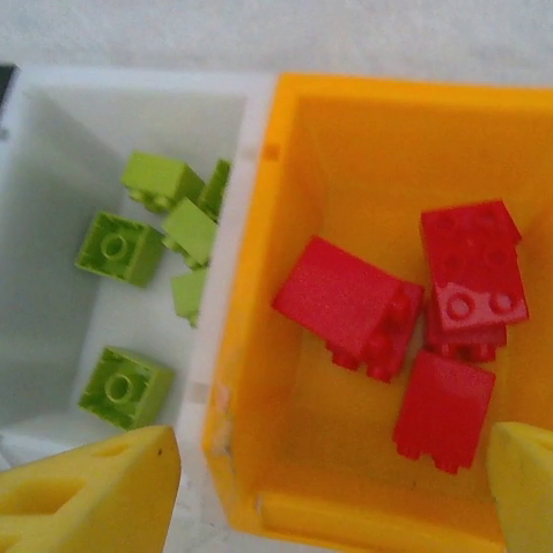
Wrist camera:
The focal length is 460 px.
Is the white bin at pixel (35,381) left or right of the fingertips from this viewpoint?
Answer:
left
Judging by the camera view, is the orange bin at pixel (341,507) farther away than 0.04 m from the gripper's fingertips, straight-line? Write 1 for yes and 0 for no.
Answer:
1
As seen in the frame, should the orange bin at pixel (341,507) be carried up or down to reach the white bin at pixel (35,381)?
Answer:
up
